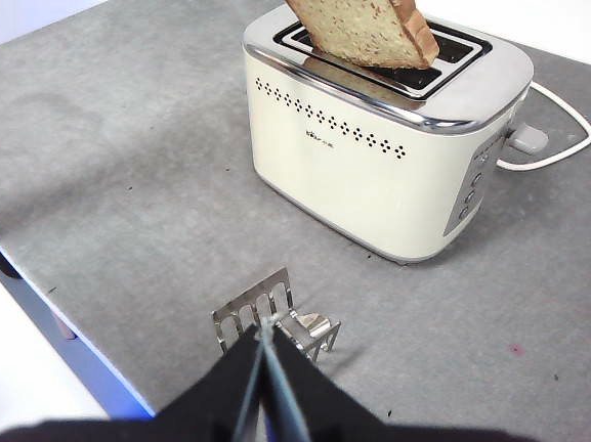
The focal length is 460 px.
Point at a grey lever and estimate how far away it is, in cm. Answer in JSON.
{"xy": [525, 138], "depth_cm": 39.2}
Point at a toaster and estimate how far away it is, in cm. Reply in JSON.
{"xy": [387, 152], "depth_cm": 37.8}
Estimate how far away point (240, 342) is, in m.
0.11
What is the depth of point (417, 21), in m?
0.32
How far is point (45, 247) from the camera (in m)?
0.51
